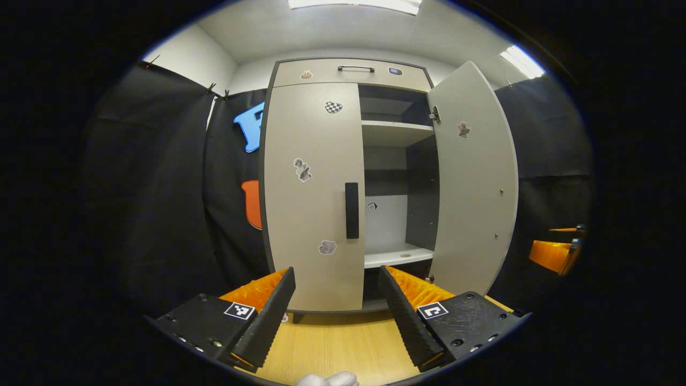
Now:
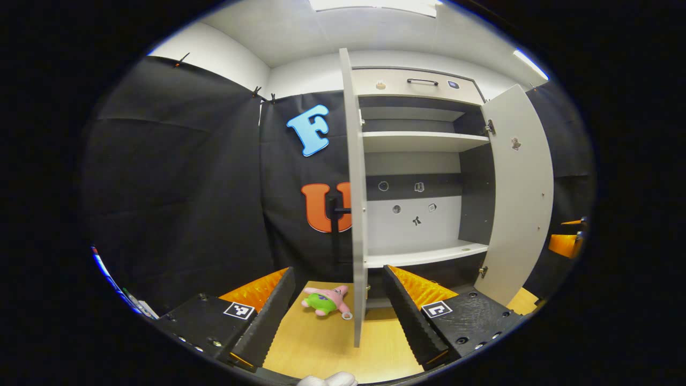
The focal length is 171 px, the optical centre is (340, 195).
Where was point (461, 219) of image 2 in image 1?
[407, 220]
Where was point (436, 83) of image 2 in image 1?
[372, 70]
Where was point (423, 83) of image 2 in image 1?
[357, 70]
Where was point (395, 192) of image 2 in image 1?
hidden
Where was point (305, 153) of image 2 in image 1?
[248, 149]
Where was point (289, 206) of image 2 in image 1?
[229, 202]
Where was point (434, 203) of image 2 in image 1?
[375, 203]
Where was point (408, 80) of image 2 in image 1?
[339, 68]
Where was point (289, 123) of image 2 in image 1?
[236, 119]
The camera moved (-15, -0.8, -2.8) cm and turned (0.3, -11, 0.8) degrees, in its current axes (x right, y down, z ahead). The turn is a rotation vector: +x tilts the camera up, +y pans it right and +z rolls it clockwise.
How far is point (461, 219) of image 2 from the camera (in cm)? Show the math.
Match in image 1: (407, 220)
Lens distortion: too large to triangulate
Estimated depth ≈ 64.1 cm
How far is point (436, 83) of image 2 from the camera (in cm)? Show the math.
Match in image 1: (372, 70)
Lens distortion: too large to triangulate
Estimated depth ≈ 38.4 cm
